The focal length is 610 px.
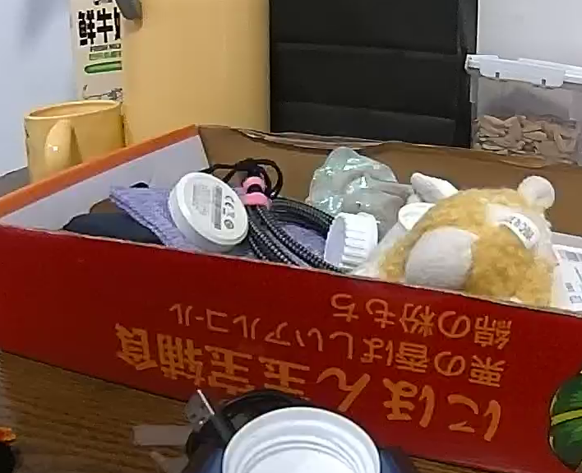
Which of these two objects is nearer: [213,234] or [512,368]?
[512,368]

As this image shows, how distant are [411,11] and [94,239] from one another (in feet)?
1.408

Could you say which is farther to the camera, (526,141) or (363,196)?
(526,141)

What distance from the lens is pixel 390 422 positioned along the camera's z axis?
0.209 meters

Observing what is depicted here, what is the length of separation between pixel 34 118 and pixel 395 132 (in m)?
0.340

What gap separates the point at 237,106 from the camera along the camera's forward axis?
1.753 ft

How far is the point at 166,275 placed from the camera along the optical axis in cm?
22.0

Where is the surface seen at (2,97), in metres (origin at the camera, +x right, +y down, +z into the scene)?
(-0.497, -0.253, 0.961)

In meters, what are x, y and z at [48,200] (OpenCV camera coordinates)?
(-0.128, -0.022, 0.308)

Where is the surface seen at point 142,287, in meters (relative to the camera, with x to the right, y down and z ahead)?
(-0.056, 0.019, 0.226)

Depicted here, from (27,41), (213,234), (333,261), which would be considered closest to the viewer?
(213,234)

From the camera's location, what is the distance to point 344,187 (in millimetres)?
381

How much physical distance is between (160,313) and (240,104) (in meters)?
0.343

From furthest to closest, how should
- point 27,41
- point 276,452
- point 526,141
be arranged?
point 27,41 > point 526,141 > point 276,452

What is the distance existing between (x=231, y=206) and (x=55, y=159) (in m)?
0.260

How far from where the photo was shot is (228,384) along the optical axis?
0.230 meters

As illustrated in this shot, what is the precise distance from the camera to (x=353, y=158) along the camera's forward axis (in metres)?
0.390

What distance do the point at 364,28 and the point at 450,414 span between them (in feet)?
1.513

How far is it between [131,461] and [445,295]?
12.8 cm

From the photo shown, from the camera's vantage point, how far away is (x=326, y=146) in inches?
16.57

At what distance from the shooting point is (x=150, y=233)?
26.5 cm

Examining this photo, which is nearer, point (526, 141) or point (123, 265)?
point (123, 265)

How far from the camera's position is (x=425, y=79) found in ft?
1.835
